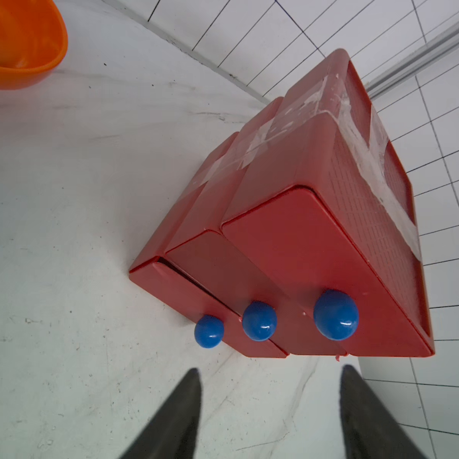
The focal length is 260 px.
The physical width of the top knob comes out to 2.9 centimeters.
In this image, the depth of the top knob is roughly 16.9 centimeters.
